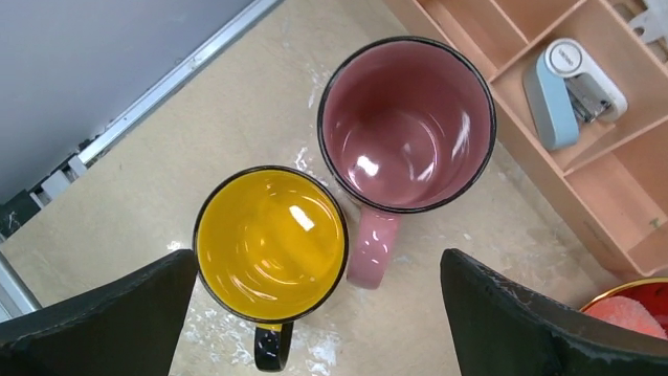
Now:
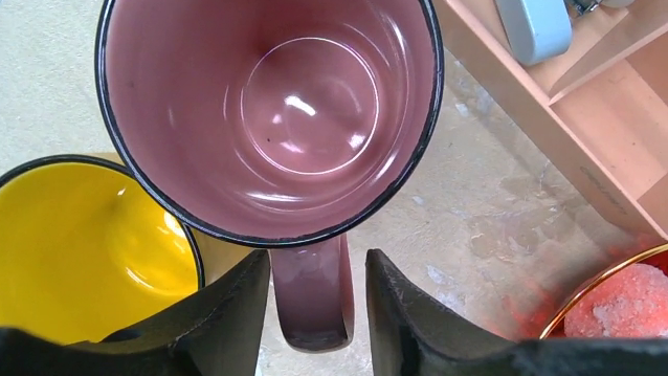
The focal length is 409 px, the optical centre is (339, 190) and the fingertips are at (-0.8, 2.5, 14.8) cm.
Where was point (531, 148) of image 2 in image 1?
[549, 208]
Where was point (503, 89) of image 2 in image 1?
[531, 165]
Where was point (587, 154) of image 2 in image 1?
[589, 211]
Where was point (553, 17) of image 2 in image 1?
[567, 122]
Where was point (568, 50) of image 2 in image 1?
[576, 144]
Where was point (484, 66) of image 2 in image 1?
[519, 148]
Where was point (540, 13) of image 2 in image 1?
[559, 119]
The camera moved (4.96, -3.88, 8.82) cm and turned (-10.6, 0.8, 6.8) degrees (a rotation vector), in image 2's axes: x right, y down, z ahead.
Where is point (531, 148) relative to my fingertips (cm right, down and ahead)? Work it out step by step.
In image 1: (549, 208)
Lens distortion: small
Corrected for the turn = (549, 208) rotated by (10.6, -0.8, -6.8) degrees = (541, 107)
Shift in y = 107 − 148 = -41 px
Pixels from centre = 107 − 190 = -83 px
Depth = (focal length × move down − pixels from centre × move ahead) ÷ shift = (409 × (-3.88) − (-83) × 8.82) ÷ (-41) = (-1586.92 − (-732.06)) ÷ (-41) = -854.86 ÷ (-41) = 20.9 cm
Right of the camera = (x − centre x) × depth ÷ focal length = (531 − 339) × 20.9 ÷ 409 = 9.8 cm
Down from the camera = (y − centre y) × depth ÷ focal length = (148 − 190) × 20.9 ÷ 409 = -2.1 cm
From the fingertips = (right, down, depth) − fingertips = (9.8, -2.1, 20.9) − (-0.8, 2.5, 14.8) = (10.6, -4.6, 6.1) cm
Would the fingertips close on that exact spot? no
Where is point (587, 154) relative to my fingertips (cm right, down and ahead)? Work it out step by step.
In image 1: (589, 211)
Lens distortion: small
Corrected for the turn = (589, 211) rotated by (10.6, -0.8, -6.8) degrees = (581, 106)
Shift in y = 106 − 154 = -48 px
Pixels from centre = 106 − 190 = -84 px
Depth = (focal length × move down − pixels from centre × move ahead) ÷ shift = (409 × (-3.88) − (-84) × 8.82) ÷ (-48) = (-1586.92 − (-740.88)) ÷ (-48) = -846.04 ÷ (-48) = 17.6 cm
Right of the camera ≈ 10.8 cm
Down from the camera ≈ -1.6 cm
From the fingertips = (right, down, depth) − fingertips = (10.8, -1.6, 17.6) − (-0.8, 2.5, 14.8) = (11.6, -4.1, 2.8) cm
Would the fingertips close on that exact spot? no
